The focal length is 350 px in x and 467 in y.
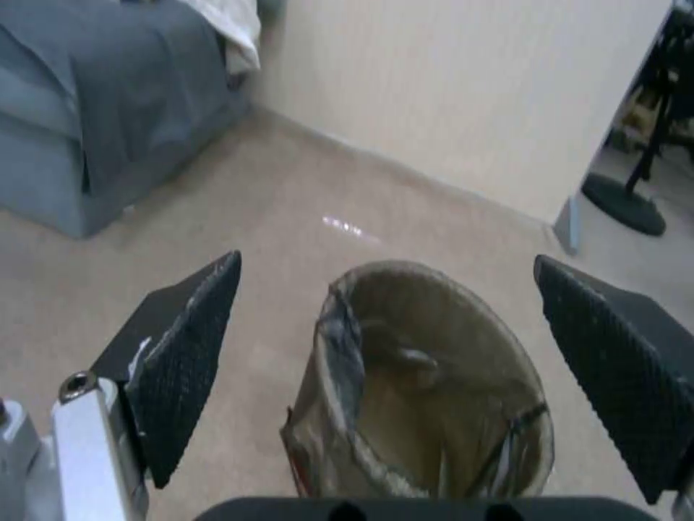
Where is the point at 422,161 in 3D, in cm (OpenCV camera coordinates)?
(26.8, -27.9, 128.1)

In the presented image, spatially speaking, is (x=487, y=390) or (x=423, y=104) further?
(x=423, y=104)

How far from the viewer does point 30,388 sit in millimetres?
492

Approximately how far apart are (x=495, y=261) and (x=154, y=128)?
923 millimetres

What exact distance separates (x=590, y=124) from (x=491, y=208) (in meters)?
0.36

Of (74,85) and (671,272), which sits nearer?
(74,85)

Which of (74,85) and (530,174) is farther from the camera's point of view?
(530,174)

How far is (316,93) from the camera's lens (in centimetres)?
122.9

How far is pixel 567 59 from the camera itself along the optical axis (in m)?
1.09

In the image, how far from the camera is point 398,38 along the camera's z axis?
1127 mm

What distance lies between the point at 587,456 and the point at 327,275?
1.899 ft

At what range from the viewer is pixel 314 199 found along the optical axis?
1.00 m

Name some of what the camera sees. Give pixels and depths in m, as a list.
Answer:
- trash can (427,390): 0.514 m

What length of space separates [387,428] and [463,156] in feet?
3.01

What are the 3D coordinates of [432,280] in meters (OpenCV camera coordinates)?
(0.108, 0.015, 0.453)

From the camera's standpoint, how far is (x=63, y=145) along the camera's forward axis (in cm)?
58.8

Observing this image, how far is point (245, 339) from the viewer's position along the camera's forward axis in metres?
0.64

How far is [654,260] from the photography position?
55.25 inches
